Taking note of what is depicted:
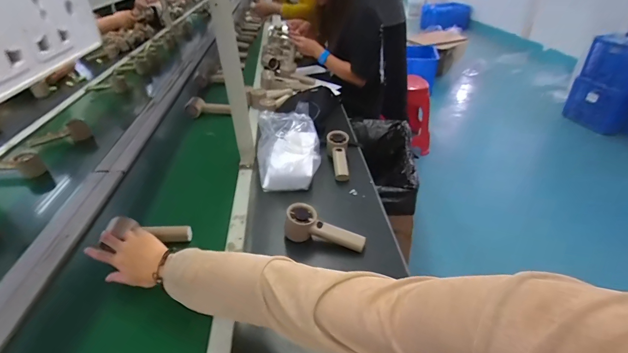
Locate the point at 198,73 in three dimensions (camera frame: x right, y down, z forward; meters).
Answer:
(-0.462, -0.411, 1.315)

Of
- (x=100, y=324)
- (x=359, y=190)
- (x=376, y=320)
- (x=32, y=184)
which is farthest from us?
(x=32, y=184)

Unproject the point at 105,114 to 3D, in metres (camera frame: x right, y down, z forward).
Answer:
(-1.093, -0.322, 1.720)

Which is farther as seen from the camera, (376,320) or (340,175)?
(340,175)

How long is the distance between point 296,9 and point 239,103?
100.4 cm

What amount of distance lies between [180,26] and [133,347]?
2094 mm

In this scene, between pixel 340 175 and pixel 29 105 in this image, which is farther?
pixel 29 105

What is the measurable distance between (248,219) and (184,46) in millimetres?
1817

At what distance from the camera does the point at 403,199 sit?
40.61 inches

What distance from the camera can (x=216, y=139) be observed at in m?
1.019

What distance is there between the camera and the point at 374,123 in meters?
1.379

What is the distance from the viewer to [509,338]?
20.3 centimetres

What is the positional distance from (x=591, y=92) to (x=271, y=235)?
2.620 m

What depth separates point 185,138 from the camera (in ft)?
3.321

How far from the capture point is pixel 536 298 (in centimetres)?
21.1

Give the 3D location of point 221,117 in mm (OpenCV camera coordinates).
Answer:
(-317, -203, 1125)

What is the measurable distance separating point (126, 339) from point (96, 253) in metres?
0.189

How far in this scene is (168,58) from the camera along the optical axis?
6.099ft

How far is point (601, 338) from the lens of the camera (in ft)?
0.576

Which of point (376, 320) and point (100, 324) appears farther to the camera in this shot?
point (100, 324)

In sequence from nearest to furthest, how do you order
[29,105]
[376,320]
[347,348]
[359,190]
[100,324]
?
[376,320]
[347,348]
[100,324]
[359,190]
[29,105]

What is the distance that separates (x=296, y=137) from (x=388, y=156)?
0.623 meters

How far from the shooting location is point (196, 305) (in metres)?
0.495
